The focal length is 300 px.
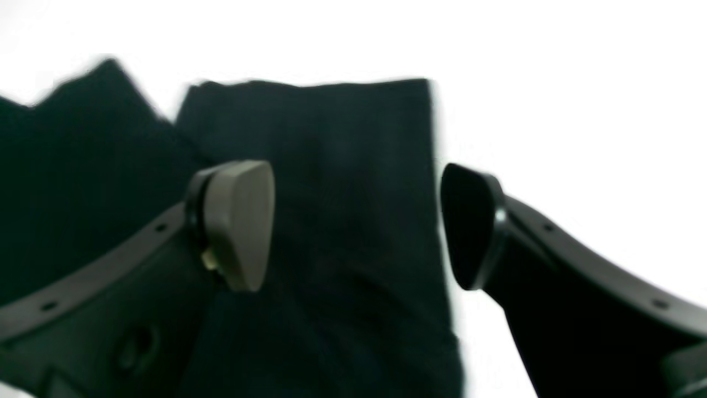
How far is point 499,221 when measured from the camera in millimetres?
74

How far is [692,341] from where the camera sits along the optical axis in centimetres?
4.2

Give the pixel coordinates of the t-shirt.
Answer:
(342, 166)
